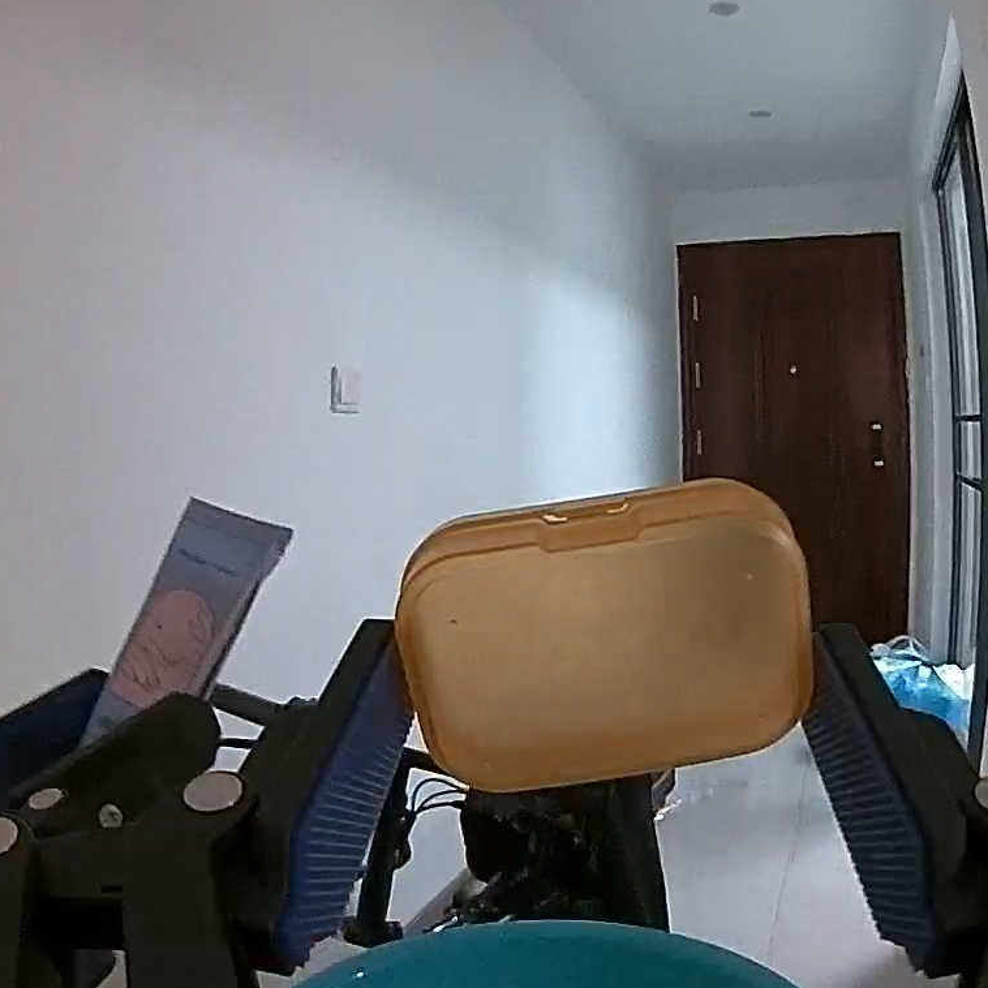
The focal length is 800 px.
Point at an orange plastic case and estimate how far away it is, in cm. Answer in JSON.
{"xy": [627, 631], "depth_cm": 10.6}
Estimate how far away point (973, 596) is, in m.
2.616
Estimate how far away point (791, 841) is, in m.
2.041
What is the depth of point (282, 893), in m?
0.063
